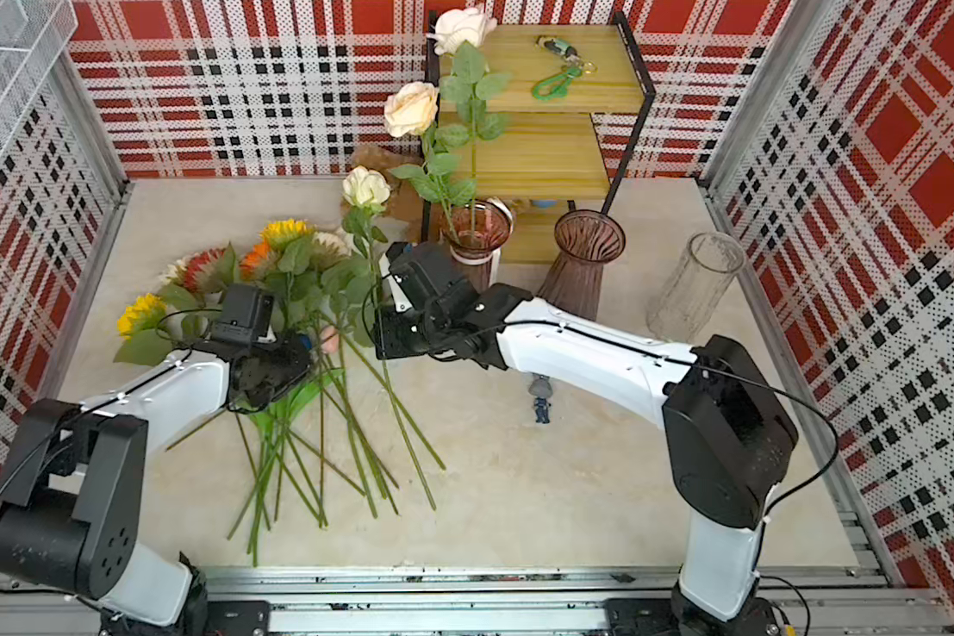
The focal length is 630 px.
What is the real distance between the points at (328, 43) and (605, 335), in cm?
70.7
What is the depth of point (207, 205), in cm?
121.4
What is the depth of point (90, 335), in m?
1.026
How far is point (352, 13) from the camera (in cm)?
101.5
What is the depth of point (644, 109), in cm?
84.7
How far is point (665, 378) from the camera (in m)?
0.508
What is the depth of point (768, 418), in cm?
50.6
